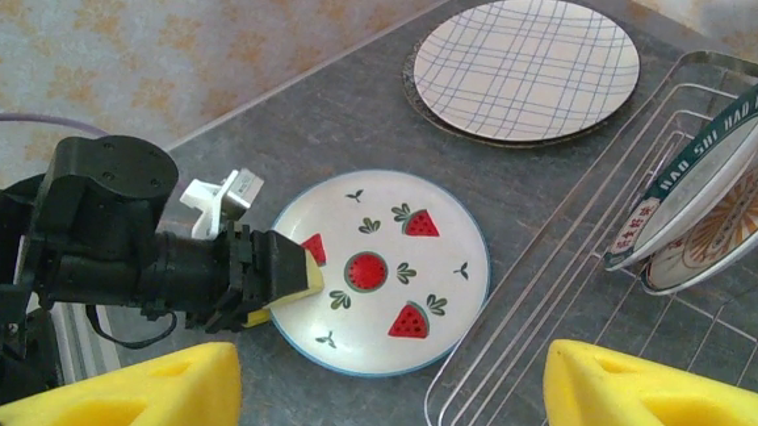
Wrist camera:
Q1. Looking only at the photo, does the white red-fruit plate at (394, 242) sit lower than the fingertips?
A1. no

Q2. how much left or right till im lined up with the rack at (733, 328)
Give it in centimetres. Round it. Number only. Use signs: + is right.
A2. +27

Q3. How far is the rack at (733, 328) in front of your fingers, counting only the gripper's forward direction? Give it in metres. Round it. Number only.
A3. 0.24

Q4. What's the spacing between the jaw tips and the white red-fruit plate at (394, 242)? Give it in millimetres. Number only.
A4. 400

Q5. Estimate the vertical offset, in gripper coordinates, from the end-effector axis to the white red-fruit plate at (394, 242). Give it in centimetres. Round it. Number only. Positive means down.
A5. +20

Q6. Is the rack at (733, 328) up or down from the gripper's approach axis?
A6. down

